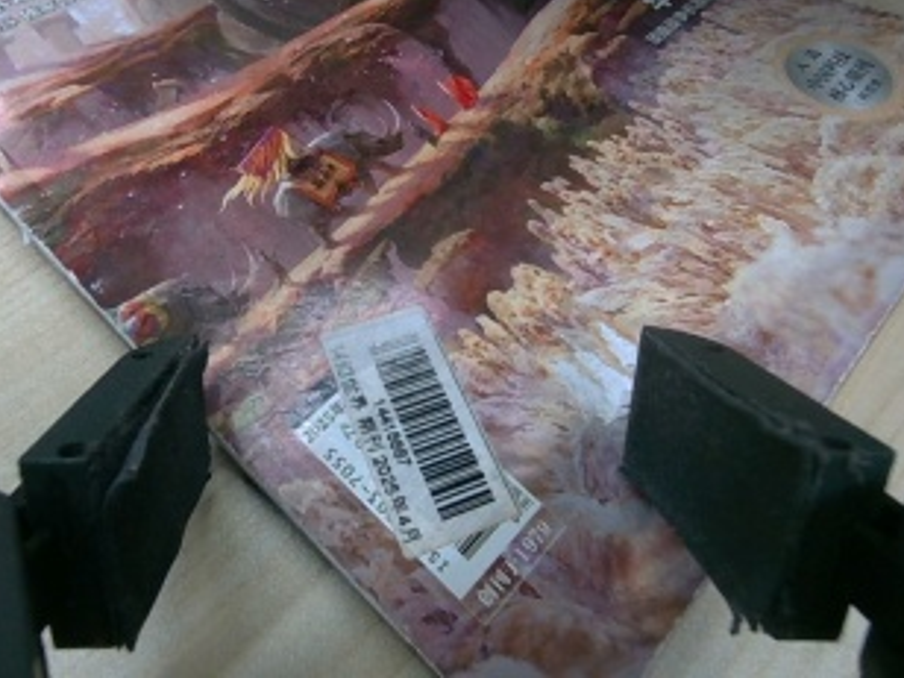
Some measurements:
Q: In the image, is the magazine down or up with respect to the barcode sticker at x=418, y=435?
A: up
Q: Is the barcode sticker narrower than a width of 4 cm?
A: Yes.
